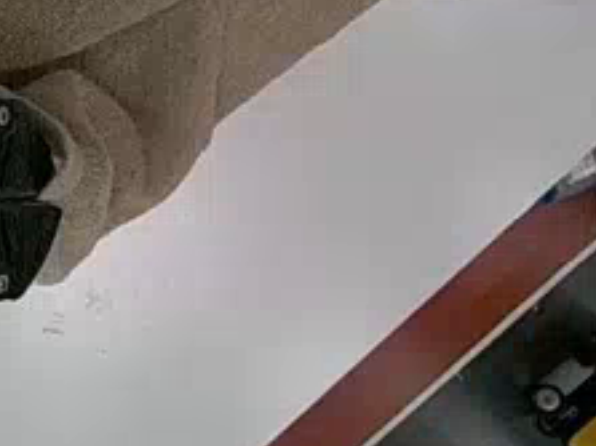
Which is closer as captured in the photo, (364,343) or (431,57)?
(431,57)

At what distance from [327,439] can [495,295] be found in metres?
1.015

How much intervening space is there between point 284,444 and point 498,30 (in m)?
2.386

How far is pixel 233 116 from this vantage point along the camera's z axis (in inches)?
13.60

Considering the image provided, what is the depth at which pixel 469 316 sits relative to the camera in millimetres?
2720

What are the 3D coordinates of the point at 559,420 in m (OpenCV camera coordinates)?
(1.634, 1.239, 3.826)

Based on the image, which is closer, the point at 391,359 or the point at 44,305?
the point at 44,305

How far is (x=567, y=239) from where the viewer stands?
9.114 feet

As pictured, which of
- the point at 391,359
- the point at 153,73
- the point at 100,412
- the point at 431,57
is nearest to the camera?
the point at 153,73

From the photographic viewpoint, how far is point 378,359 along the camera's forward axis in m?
2.500

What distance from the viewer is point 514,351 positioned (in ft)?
10.870

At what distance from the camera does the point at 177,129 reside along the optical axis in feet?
0.961

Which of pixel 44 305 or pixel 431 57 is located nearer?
pixel 44 305

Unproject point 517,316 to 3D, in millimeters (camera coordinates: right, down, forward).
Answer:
(1088, 465, 3017)

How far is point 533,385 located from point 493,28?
3883 mm

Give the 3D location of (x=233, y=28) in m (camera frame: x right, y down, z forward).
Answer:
(-0.034, -0.101, 0.295)

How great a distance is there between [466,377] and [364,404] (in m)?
0.751

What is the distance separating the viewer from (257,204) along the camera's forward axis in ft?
1.314

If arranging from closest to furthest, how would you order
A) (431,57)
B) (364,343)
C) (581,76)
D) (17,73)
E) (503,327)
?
(17,73)
(431,57)
(581,76)
(364,343)
(503,327)

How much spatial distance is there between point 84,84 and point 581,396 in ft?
13.986

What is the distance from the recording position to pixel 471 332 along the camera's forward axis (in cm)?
284.1

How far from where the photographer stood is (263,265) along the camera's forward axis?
44.3 centimetres

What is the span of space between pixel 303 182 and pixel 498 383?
11.159 ft
